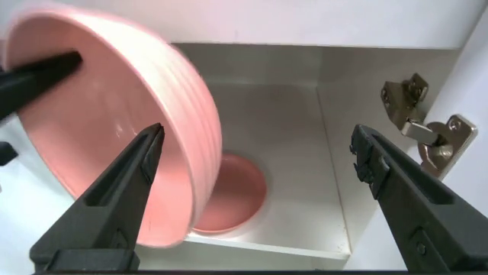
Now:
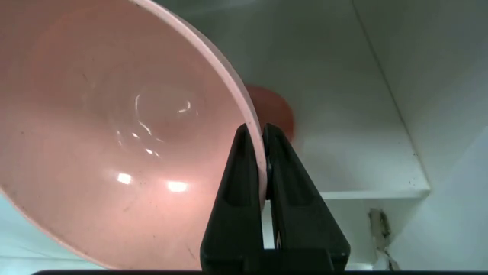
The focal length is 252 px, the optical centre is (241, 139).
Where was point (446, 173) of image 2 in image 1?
[358, 243]
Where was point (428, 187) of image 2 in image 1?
[350, 252]
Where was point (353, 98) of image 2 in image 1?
[310, 179]
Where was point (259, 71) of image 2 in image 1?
[245, 144]
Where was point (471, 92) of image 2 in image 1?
[370, 196]
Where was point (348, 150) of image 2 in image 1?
[302, 218]
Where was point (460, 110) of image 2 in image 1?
[366, 204]
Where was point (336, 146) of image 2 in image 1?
[294, 213]
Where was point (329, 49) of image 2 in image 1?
[298, 138]
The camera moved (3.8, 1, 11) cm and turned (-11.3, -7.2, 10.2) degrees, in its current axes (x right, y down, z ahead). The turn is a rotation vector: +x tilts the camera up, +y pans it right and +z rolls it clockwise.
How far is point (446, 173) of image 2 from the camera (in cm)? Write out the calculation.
Same point in image 1: (358, 243)
Lens distortion: small
Corrected for the turn = (358, 243) rotated by (11.3, 7.2, -10.2) degrees = (404, 169)
Disparity in x = 404 - 446 = -42 px
Pixels from centre = 404 - 241 = 163 px
Depth = (focal length * move right - pixels from centre * move ahead) / disparity = (252 * 3.8 - 163 * 11) / (-42) = (957.6 - 1793) / (-42) = -835.4 / (-42) = 19.9 cm
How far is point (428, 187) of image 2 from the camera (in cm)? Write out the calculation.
Same point in image 1: (350, 252)
Lens distortion: small
Corrected for the turn = (350, 252) rotated by (11.3, 7.2, -10.2) degrees = (396, 179)
Disparity in x = 396 - 428 = -32 px
Pixels from centre = 396 - 241 = 155 px
Depth = (focal length * move right - pixels from centre * move ahead) / disparity = (252 * 3.8 - 155 * 11) / (-32) = (957.6 - 1705) / (-32) = -747.4 / (-32) = 23.4 cm
